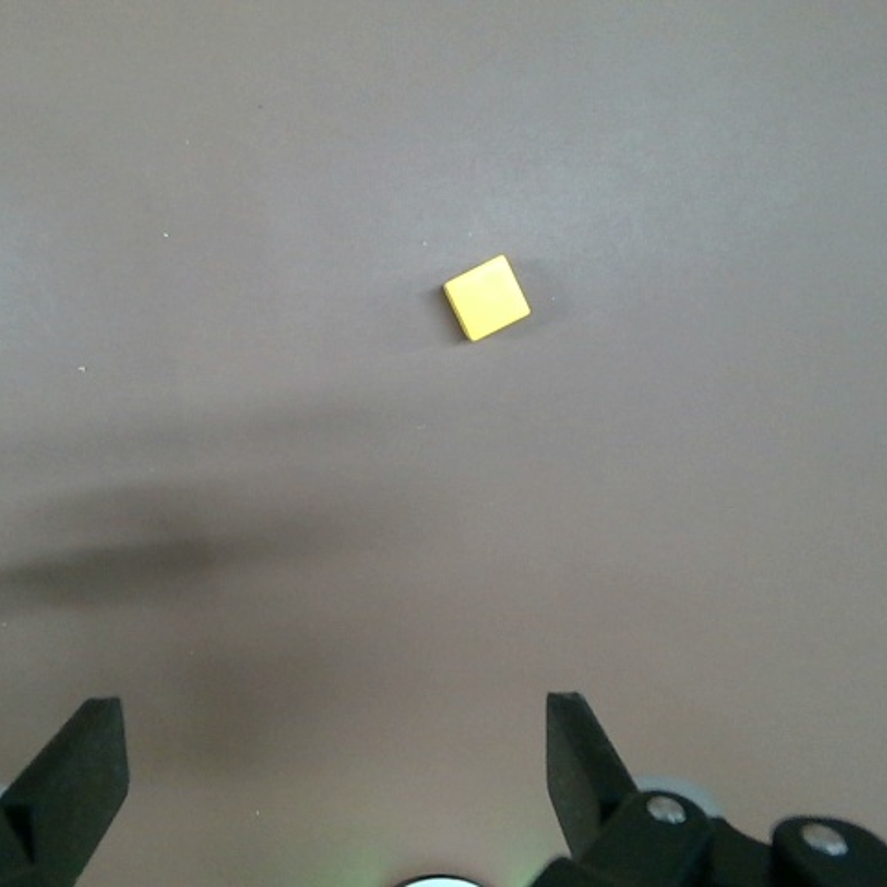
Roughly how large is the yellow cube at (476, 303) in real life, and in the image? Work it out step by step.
Physical size ≈ 5.5 cm
Edges: (454, 315), (518, 283)
Size in the image = √((518 - 454)² + (315 - 283)²) = 72 px
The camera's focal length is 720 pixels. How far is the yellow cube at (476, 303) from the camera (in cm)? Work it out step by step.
Depth = focal length · physical size / size in the image = 720 · 5.5 / 72 = 55.0 cm
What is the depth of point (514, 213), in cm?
57.6
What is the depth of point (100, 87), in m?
0.570
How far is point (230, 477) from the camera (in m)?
0.626
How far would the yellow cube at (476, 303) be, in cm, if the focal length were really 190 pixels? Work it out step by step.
Depth = focal length · physical size / size in the image = 190 · 5.5 / 72 = 14.5 cm
